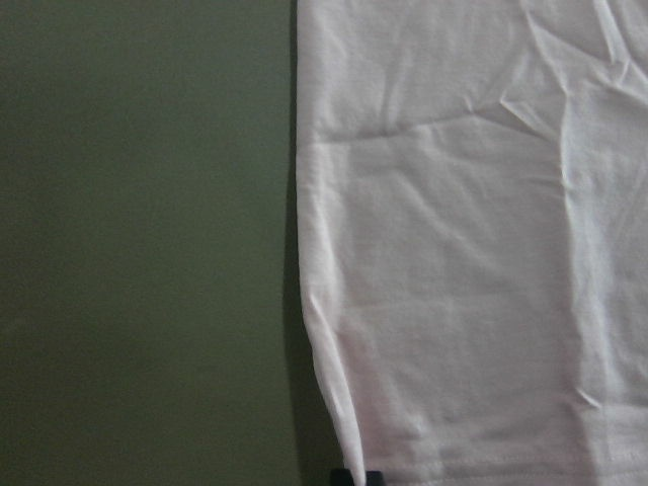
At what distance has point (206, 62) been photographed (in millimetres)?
166

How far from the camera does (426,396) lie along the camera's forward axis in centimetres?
16.2

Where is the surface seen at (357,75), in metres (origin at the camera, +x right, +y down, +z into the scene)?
(0.012, -0.062, 0.172)

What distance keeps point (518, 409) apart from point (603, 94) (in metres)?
0.125

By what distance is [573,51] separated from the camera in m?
0.184

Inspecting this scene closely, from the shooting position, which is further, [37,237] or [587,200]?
[587,200]

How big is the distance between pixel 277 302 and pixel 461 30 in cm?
12.3

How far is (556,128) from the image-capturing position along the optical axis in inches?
7.04

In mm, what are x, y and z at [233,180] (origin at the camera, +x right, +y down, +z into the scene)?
(-31, -23, 163)

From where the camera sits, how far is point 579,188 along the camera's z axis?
17.7 centimetres

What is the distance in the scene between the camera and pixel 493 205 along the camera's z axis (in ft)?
0.568

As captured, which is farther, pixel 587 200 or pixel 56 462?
pixel 587 200

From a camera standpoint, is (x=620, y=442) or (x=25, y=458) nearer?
(x=25, y=458)

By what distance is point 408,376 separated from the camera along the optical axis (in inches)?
6.39

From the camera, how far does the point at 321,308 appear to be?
0.161m

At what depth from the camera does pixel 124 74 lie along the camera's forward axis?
0.162 metres

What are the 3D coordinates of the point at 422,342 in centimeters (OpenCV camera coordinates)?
(3.4, 3.4, 16.4)

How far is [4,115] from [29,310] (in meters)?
0.065

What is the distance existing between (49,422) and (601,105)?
226mm

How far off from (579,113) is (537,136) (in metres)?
0.020

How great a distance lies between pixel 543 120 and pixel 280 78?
100 mm
